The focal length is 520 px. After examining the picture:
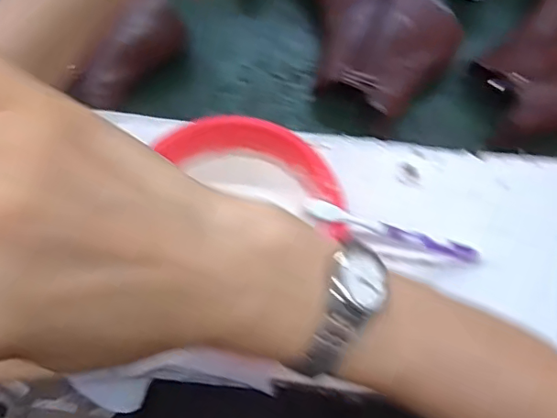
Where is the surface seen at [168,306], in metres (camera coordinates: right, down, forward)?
(-0.034, 0.030, 0.159)

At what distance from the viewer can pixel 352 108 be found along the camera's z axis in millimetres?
583

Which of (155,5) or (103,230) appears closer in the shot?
(103,230)

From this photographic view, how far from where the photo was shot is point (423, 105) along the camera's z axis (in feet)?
1.938

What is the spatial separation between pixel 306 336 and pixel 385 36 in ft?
1.509

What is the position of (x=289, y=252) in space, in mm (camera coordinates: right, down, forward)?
(4, 15, 179)

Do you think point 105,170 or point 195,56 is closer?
point 105,170

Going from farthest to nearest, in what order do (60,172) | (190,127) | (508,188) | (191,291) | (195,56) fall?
(195,56) > (508,188) > (190,127) > (191,291) > (60,172)

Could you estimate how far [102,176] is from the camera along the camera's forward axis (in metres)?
0.142

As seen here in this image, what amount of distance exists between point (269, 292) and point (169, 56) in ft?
1.602

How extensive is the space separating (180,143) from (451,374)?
323mm

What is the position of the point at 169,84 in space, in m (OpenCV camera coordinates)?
(-0.131, -0.149, 0.618)

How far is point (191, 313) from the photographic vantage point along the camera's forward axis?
0.539 ft

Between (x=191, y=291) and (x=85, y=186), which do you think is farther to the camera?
(x=191, y=291)

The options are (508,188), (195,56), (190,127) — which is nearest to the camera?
(190,127)

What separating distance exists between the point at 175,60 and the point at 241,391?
1.234 feet

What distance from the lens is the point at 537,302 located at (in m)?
0.485

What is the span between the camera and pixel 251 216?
0.177 m

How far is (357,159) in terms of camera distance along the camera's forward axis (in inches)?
20.99

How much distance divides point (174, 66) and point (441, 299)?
488 millimetres

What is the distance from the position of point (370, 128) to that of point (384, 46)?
0.295ft

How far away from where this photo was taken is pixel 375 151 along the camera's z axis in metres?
0.531

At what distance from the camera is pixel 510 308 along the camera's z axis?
48.9 cm
